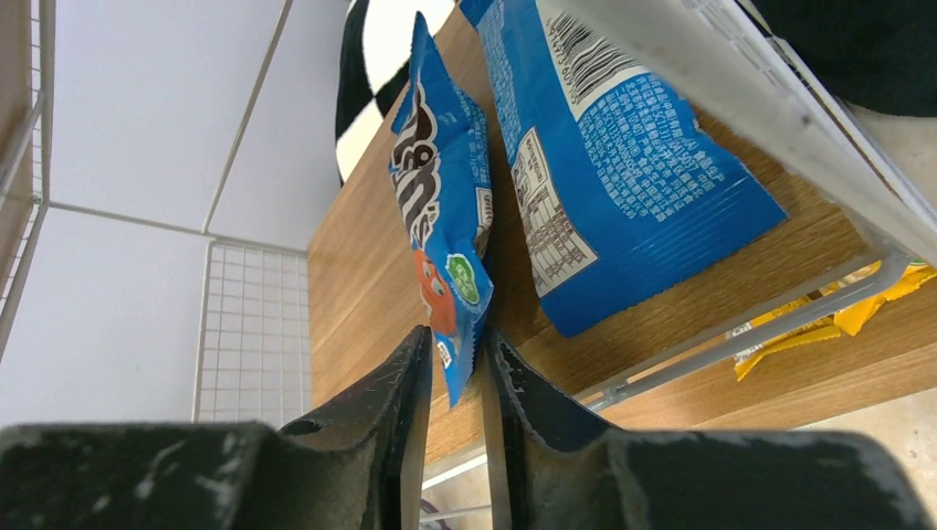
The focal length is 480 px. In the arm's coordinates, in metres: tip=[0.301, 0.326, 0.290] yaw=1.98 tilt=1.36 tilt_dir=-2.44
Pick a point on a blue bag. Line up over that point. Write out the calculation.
Blue bag: at (440, 179)
Spot straight below the gripper: (456, 333)
Error right in the picture: about 0.014 m (measured in the arm's xy plane; from this camera angle, the point appears left of the landing spot)
Error up in the picture: about 0.042 m
Picture right, in the arm's axes = (cos(yaw), sin(yaw)) = (cos(1.98), sin(1.98)) = (-0.398, 0.917)
Picture up, in the arm's axes = (-sin(yaw), cos(yaw)) = (-0.917, -0.398)
Move = error right * picture right + error up * picture up = 0.014 * (-0.398, 0.917) + 0.042 * (-0.917, -0.398) = (-0.044, -0.004) m
Goal = tip + move = (0.301, 0.326) + (-0.044, -0.004) = (0.257, 0.322) m
Distance to move = sqrt((-0.044)^2 + (-0.004)^2) = 0.044 m
Already lined up (within 0.02 m)? 0.044 >= 0.02, so no
